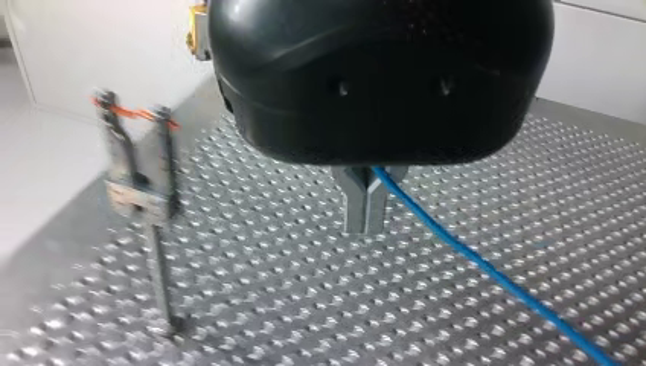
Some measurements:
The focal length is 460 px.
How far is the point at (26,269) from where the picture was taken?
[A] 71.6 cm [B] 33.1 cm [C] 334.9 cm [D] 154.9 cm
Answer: [B]
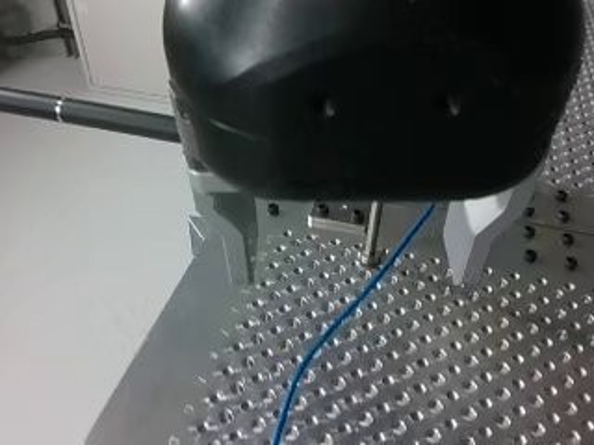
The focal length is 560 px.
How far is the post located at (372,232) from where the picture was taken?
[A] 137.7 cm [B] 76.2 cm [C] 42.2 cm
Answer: [C]
